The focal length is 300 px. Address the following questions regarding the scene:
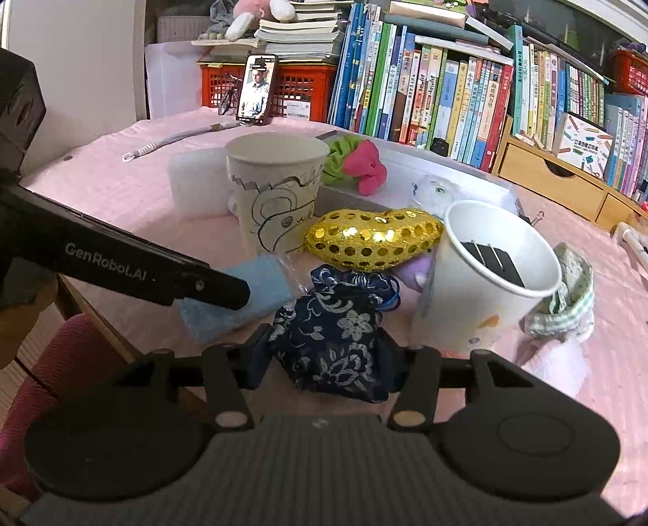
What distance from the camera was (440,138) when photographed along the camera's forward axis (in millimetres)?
577

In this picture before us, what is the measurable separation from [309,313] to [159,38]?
77.9 cm

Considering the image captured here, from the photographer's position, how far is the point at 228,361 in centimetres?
8.9

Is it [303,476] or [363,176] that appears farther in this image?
[363,176]

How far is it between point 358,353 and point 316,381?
23 mm

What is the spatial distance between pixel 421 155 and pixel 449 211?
451mm

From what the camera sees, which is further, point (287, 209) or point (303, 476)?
point (287, 209)

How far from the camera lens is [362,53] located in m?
0.507

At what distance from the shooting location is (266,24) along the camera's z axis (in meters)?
0.510

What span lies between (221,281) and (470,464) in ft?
0.444

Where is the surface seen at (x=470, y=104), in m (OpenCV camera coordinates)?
(0.294, -0.317, 0.501)

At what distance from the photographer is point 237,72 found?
23.82 inches

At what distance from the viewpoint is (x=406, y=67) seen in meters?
0.512

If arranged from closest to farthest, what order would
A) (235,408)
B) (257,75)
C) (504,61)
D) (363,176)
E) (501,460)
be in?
1. (501,460)
2. (235,408)
3. (363,176)
4. (504,61)
5. (257,75)

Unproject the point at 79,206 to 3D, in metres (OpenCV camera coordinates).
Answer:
(-0.309, -0.071, 0.290)

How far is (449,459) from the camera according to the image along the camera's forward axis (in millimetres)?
44

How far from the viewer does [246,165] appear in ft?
0.615

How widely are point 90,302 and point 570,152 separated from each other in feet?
2.423

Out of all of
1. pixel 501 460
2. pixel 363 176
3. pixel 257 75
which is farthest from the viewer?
pixel 257 75

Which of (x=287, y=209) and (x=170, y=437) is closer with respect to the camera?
(x=170, y=437)

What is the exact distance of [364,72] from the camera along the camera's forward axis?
1.745 feet

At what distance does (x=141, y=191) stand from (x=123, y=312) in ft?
0.661

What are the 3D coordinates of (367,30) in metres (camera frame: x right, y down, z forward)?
(0.088, -0.462, 0.474)
